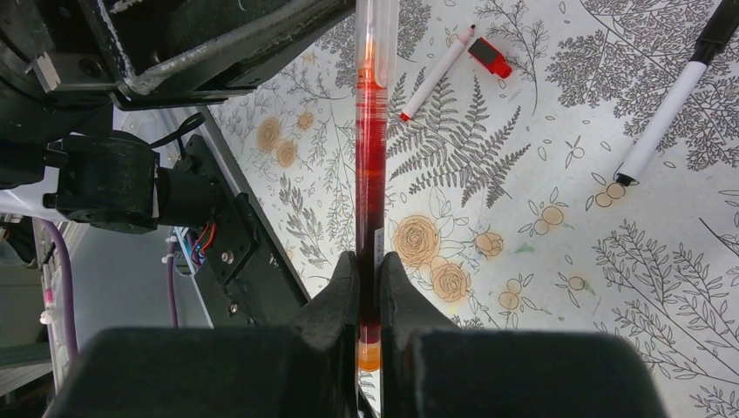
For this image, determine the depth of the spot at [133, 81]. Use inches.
4.5 inches, roughly.
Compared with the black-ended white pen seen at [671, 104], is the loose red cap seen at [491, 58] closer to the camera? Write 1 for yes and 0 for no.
0
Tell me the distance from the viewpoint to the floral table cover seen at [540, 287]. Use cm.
Around 23.4 centimetres.
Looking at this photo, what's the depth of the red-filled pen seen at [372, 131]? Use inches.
Somewhere near 4.4 inches.
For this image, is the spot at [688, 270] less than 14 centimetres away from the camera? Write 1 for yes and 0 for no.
0
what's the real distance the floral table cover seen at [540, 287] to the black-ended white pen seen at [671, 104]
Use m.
About 0.123 metres, straight-line.
